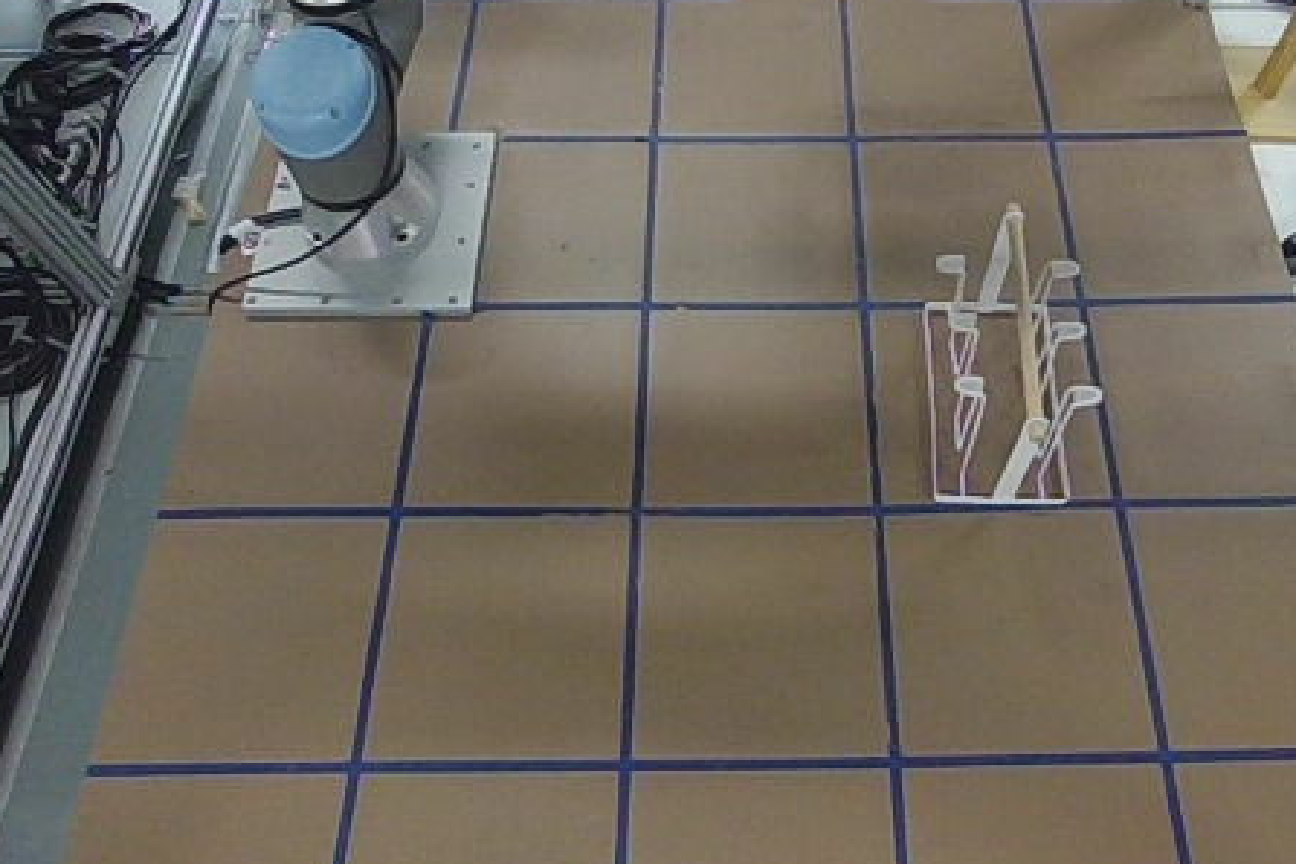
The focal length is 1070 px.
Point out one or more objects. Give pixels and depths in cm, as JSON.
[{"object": "white wire cup rack", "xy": [1001, 404], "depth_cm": 111.5}, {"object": "wooden mug tree stand", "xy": [1282, 88], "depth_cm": 140.7}]
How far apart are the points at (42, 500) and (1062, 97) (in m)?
1.729
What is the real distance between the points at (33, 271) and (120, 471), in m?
0.390
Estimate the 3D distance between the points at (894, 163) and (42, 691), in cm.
163.9
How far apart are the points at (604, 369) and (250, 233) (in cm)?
44.8
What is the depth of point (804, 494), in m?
1.067
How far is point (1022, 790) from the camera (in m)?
0.932
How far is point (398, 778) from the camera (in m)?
0.943
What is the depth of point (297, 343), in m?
1.159
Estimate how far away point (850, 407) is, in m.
1.116
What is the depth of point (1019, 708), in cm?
96.6
